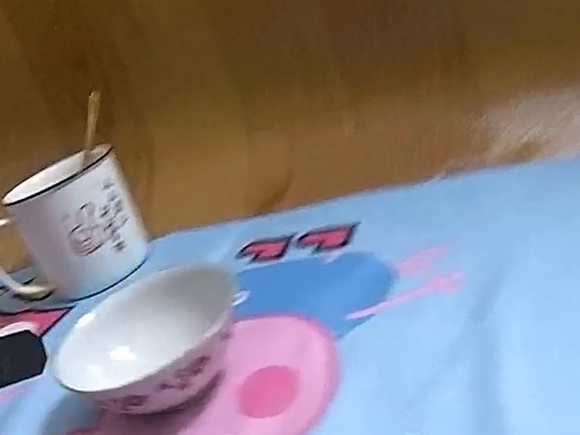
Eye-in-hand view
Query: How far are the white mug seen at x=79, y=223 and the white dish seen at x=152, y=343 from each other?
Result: 15.4 cm
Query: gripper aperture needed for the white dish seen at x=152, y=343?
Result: 8.4 cm
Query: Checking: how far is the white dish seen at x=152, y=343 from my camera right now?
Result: 31.4 cm
